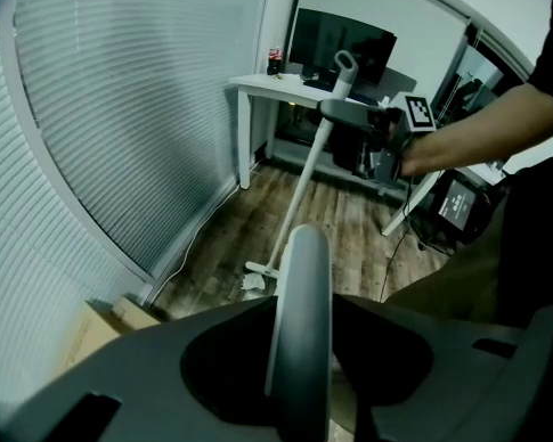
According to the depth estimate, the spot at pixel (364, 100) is 75.6 centimetres from the camera.
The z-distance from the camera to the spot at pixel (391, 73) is 75.4 centimetres.
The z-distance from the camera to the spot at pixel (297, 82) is 82.4 centimetres.
